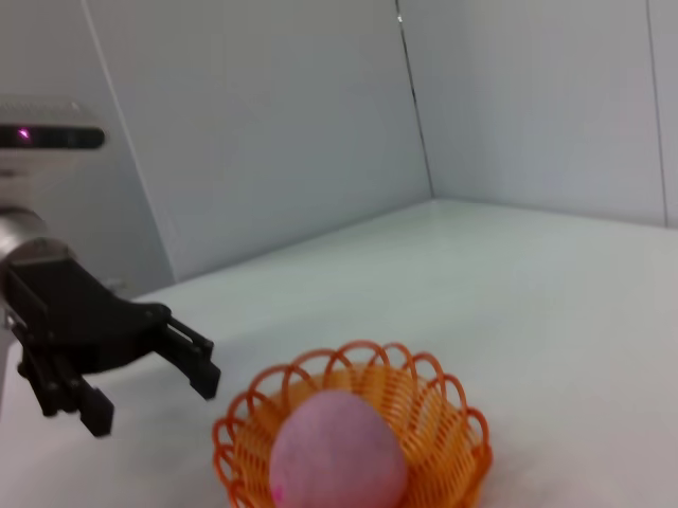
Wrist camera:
From the look of it, the surface at column 296, row 453 is 11.3 inches from the camera.
Between the surface at column 149, row 259 and the surface at column 164, row 450, the distance is 31.4 inches.
The surface at column 164, row 450 is at a depth of 16.5 inches.
The distance from the camera to the surface at column 167, row 278 comes out to 34.5 inches.
The surface at column 274, row 421 lies at a distance from the surface at column 264, row 156 of about 21.6 inches.
The depth gap between the surface at column 274, row 421 and the farther surface at column 149, row 259 is 32.0 inches.
